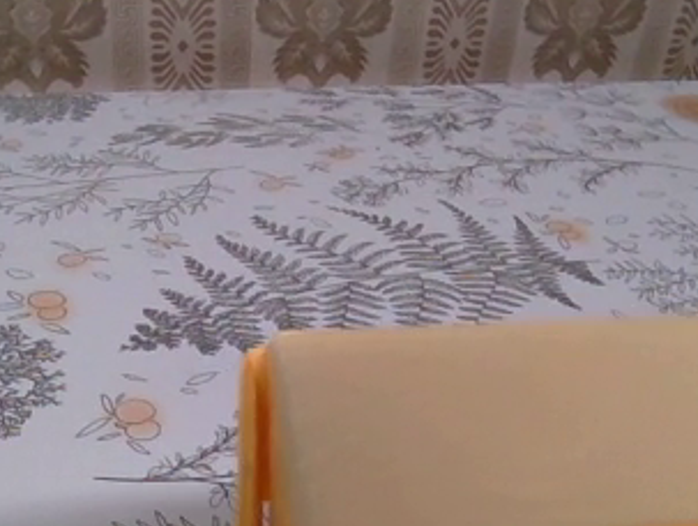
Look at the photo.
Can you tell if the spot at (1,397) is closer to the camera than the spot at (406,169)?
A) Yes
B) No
A
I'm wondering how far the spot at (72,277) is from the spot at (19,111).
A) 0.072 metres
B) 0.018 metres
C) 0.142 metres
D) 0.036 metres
C
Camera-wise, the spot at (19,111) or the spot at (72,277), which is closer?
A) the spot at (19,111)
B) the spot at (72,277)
B
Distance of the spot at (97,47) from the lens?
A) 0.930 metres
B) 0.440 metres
B
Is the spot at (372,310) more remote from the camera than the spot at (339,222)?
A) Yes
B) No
B
